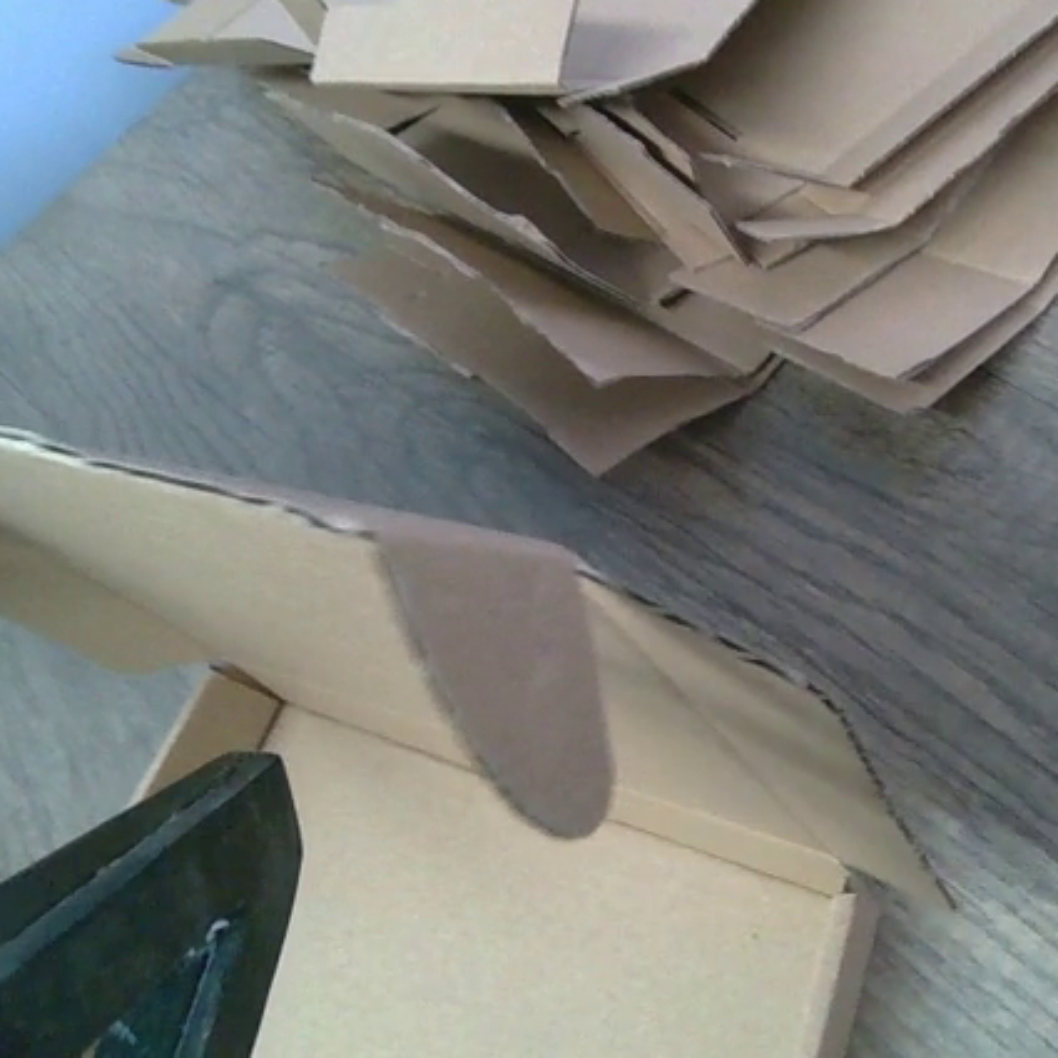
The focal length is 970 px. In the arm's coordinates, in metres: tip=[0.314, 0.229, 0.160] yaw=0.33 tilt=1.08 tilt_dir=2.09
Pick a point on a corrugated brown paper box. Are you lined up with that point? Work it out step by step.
Corrugated brown paper box: at (424, 665)
Going straight down, the gripper lands at: (919, 989)
Gap right in the picture ≈ -0.011 m
Gap up in the picture ≈ 0.005 m
Picture right, in the arm's axes = (cos(yaw), sin(yaw)) = (cos(0.33), sin(0.33)) = (0.946, 0.324)
Picture up, in the arm's axes = (-sin(yaw), cos(yaw)) = (-0.324, 0.946)
Move = gap right * picture right + gap up * picture up = -0.011 * (0.946, 0.324) + 0.005 * (-0.324, 0.946) = (-0.012, 0.001) m
New position = tip + move = (0.314, 0.229) + (-0.012, 0.001) = (0.302, 0.230) m
Distance to move = sqrt((-0.012)^2 + 0.001^2) = 0.012 m
Lined up (within 0.02 m)? 0.012 < 0.02, so yes
